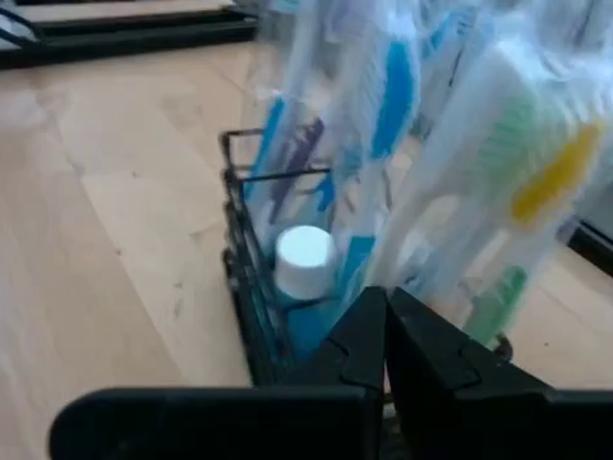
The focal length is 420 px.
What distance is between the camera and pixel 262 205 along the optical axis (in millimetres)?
200

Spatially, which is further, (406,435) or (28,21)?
(28,21)

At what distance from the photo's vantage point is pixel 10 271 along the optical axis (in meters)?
0.258

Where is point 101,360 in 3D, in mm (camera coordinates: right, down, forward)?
(-106, 68, 223)

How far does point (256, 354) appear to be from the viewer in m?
0.209

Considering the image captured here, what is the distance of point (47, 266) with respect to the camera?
0.861 ft

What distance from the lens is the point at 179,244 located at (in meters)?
0.284

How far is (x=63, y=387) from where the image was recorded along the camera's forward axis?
0.694 feet

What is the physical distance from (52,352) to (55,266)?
0.060 m

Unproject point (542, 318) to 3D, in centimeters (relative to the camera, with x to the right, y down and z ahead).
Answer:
(15.8, 6.0, 26.2)

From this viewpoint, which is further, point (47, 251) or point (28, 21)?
point (28, 21)

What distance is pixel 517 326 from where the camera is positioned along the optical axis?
256 mm

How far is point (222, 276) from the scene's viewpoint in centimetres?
26.7

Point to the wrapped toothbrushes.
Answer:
(531, 166)

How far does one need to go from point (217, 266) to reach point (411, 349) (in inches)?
8.41

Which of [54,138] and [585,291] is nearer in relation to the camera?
[585,291]

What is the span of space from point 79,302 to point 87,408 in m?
0.239

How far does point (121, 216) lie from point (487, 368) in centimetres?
28.5
